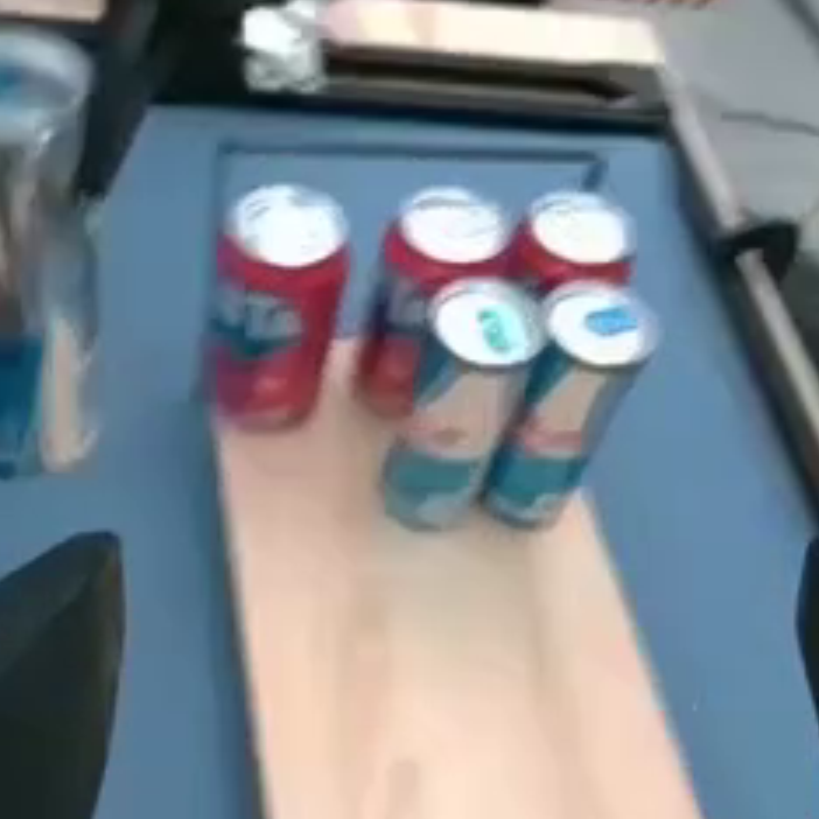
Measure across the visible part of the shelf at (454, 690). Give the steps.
Physical span ≈ 19.6 cm
Edges: (252, 717), (648, 666)
Span in pixels = sqrt((648 - 252)^2 + (717 - 666)^2) = 399 px
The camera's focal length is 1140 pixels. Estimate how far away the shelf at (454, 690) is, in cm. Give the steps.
Depth = focal length * physical span / span in pixels = 1140 * 19.6 / 399 = 56.0 cm
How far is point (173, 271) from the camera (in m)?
0.738
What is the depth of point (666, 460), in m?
0.709
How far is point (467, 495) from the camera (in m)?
0.572
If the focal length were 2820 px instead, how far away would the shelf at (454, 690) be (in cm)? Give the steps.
Depth = focal length * physical span / span in pixels = 2820 * 19.6 / 399 = 138.5 cm
